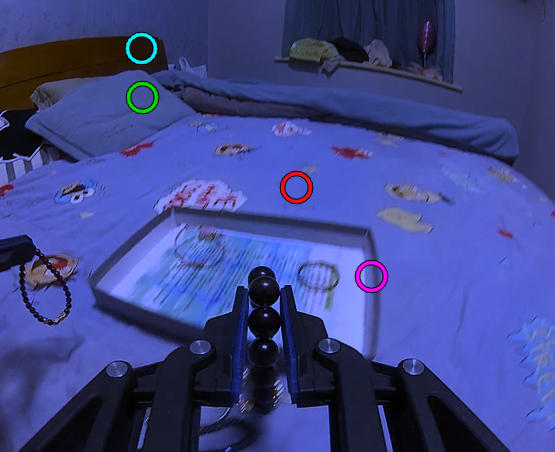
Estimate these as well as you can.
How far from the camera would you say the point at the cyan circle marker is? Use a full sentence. By my estimate, the point at the cyan circle marker is 128.1 cm from the camera.
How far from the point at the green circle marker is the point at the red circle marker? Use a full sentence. The point at the green circle marker lies at a distance from the point at the red circle marker of about 90.6 cm.
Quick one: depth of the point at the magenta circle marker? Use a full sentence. The point at the magenta circle marker appears at a camera distance of 28.2 cm.
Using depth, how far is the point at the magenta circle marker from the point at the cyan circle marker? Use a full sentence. The Euclidean distance from the point at the magenta circle marker to the point at the cyan circle marker measures 181.0 cm.
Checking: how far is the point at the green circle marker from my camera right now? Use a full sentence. The point at the green circle marker has a depth from the camera of 97.8 cm.
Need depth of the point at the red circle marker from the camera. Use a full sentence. The point at the red circle marker lies at roughly 53.2 cm from the camera.
